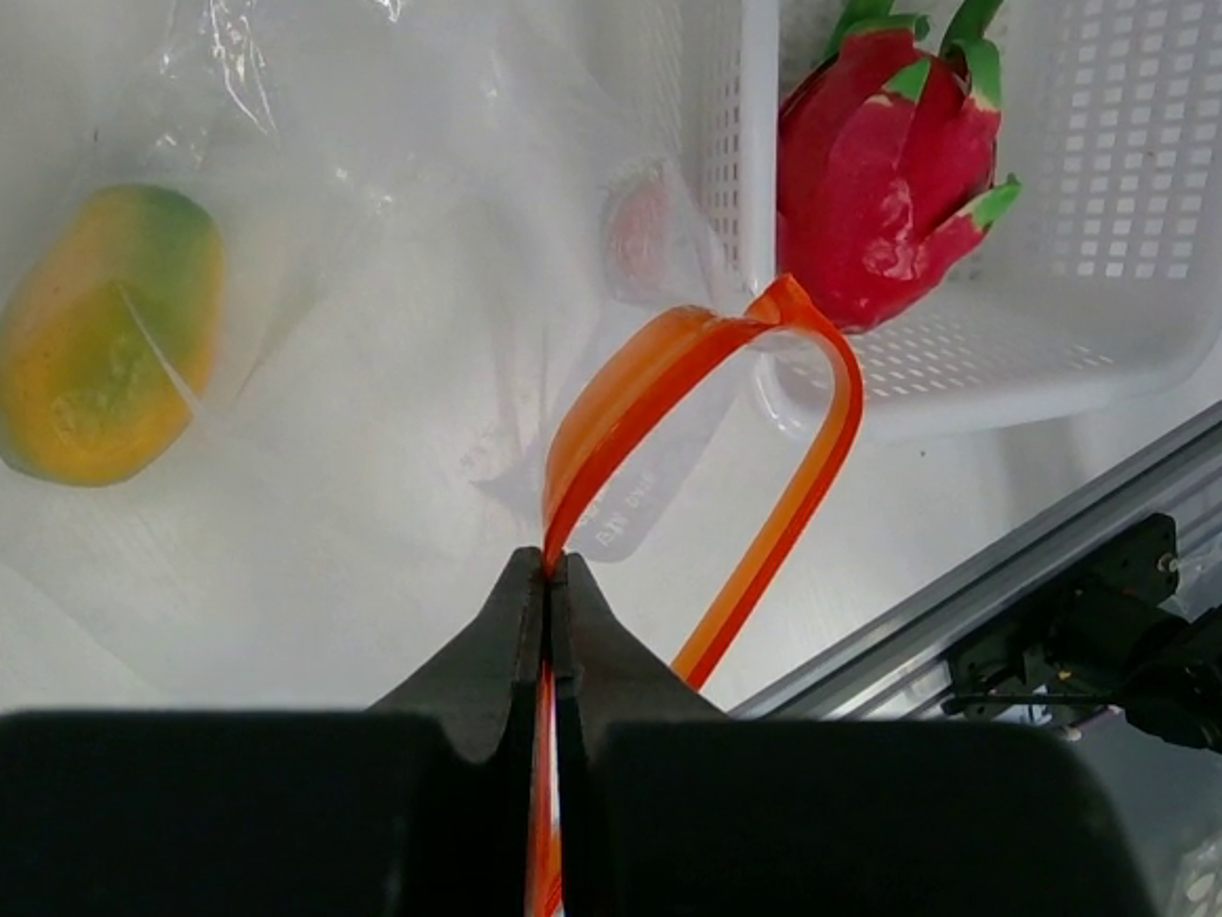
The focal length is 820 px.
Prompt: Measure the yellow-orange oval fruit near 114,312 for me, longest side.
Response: 11.3 cm.

